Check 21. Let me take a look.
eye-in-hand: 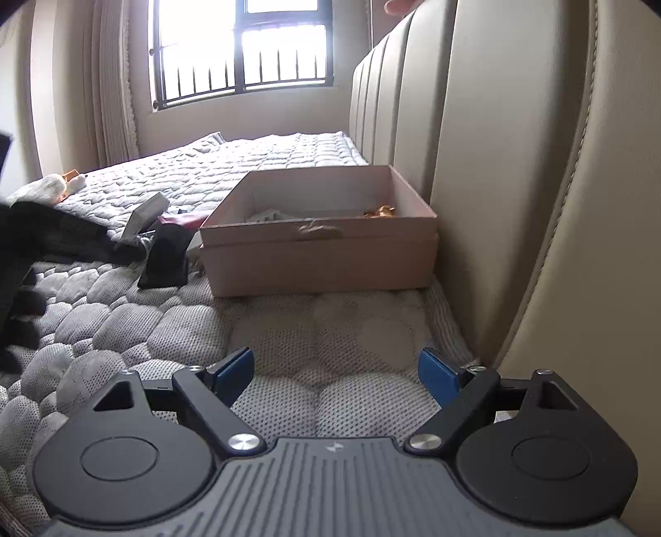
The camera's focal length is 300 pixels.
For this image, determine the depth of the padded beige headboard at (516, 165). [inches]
5.8 in
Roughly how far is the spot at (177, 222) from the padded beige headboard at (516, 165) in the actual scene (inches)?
14.2 in
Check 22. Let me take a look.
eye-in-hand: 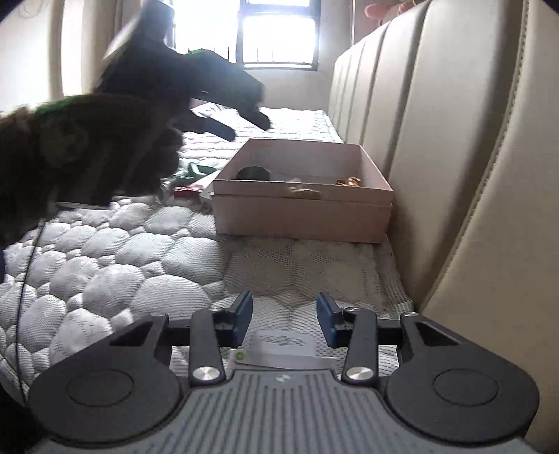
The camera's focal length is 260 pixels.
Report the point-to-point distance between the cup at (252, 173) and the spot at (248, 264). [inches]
5.5 in
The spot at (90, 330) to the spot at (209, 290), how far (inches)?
4.8 in
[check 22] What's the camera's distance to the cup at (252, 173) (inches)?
13.7 in
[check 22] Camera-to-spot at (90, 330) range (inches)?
6.5 in
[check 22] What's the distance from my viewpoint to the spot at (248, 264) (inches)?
10.5 in
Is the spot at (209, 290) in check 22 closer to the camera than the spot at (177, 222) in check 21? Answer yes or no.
yes
